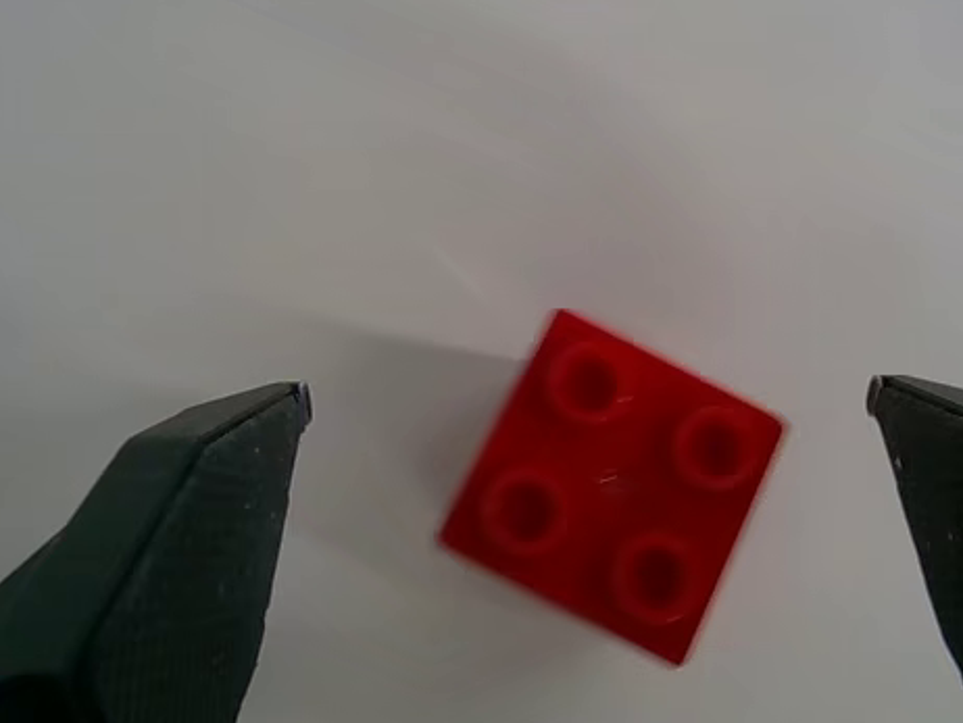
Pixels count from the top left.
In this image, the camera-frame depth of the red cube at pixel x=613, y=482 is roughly 10 cm.
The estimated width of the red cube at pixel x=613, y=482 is 3 cm.
